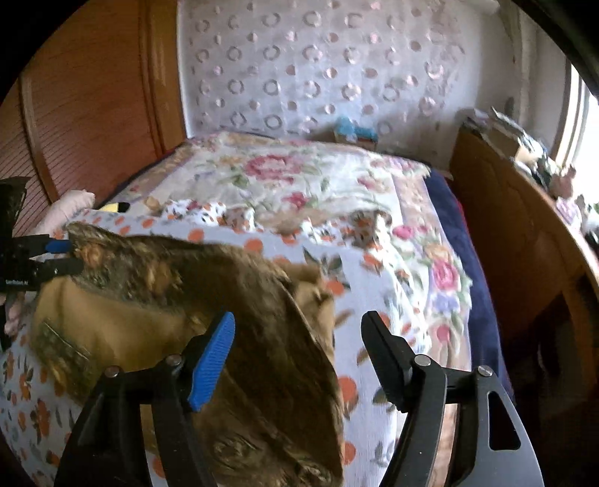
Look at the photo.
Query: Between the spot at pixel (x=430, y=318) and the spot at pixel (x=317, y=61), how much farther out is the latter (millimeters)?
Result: The gap is 778 mm.
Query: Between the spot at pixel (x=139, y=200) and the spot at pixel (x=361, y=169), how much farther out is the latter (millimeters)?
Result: The gap is 259 mm.
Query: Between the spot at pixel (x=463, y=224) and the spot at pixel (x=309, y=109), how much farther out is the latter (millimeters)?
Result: The gap is 787 mm.
